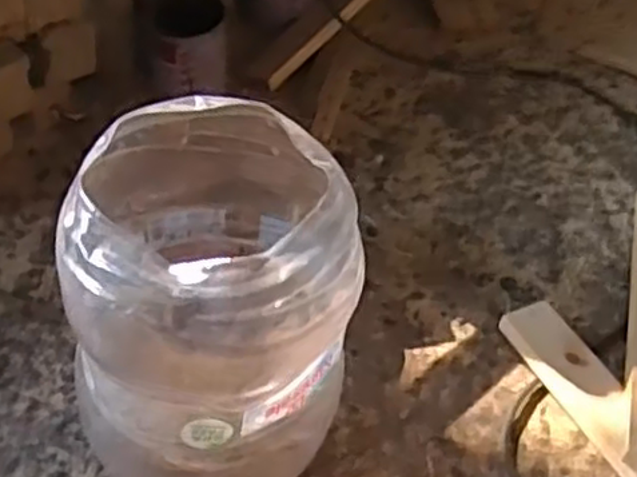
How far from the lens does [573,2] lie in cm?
155.4

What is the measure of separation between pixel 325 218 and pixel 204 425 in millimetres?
199

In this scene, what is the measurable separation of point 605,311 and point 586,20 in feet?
2.168

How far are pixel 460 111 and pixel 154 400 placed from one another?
0.774 meters

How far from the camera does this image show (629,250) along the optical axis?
3.645 ft

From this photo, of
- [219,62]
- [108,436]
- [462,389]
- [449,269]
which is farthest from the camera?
[219,62]

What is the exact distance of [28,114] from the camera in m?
1.117

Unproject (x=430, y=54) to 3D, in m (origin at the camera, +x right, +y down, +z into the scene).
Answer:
(0.185, -0.305, 1.439)

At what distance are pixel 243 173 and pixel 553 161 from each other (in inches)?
22.73

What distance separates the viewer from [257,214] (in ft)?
2.770

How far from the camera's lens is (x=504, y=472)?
34.43 inches

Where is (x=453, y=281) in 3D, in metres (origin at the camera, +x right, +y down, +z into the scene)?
(0.163, 0.052, 1.057)

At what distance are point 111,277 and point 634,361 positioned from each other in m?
0.599

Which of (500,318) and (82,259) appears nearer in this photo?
(82,259)

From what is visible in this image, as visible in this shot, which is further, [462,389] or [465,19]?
[465,19]

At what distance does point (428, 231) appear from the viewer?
1.122 m

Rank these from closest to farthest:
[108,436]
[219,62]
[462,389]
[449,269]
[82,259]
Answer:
1. [82,259]
2. [108,436]
3. [462,389]
4. [449,269]
5. [219,62]

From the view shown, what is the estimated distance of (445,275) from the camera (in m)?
1.065

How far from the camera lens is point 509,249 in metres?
1.105

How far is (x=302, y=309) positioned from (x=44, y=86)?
63.5 cm

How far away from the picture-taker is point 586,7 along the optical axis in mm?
1540

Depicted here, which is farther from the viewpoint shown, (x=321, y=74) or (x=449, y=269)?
(x=321, y=74)

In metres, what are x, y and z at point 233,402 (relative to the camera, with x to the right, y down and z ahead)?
(-0.067, 0.128, 0.681)
